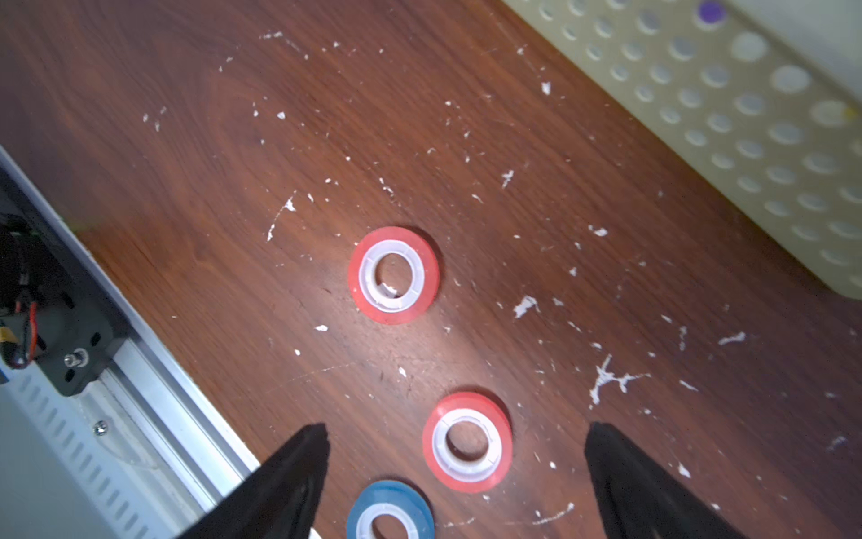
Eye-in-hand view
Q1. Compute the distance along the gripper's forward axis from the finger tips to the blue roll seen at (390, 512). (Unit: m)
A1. 0.04 metres.

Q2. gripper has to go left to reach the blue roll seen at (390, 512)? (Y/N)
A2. Y.

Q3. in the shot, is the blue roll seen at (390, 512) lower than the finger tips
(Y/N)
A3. Y.

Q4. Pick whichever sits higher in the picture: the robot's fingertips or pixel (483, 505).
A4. The robot's fingertips.

